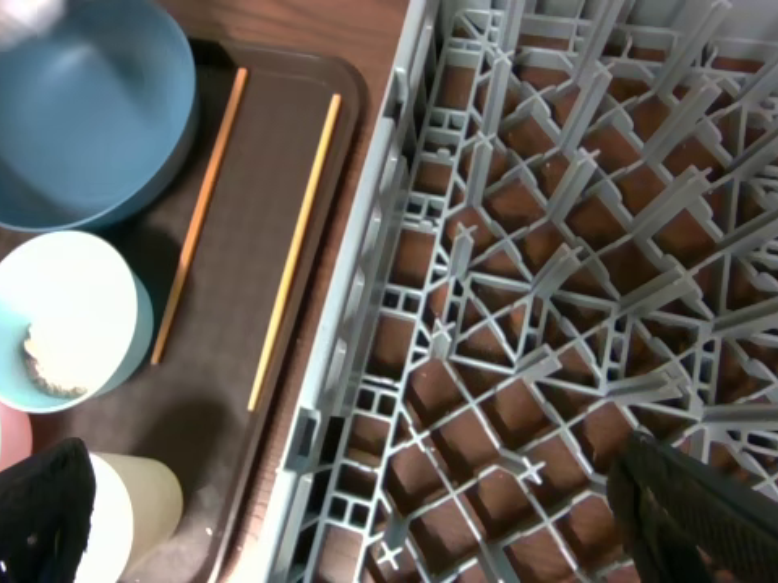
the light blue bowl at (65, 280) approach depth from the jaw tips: 27.0 cm
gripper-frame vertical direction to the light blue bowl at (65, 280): down
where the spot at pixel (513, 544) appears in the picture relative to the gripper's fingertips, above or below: below
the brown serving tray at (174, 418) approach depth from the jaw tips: 21.8 cm
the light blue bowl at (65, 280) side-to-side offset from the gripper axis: left 20.1 cm
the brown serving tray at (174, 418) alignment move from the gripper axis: left 11.7 cm, down 15.9 cm
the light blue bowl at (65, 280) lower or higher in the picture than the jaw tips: higher
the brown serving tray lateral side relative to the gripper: left
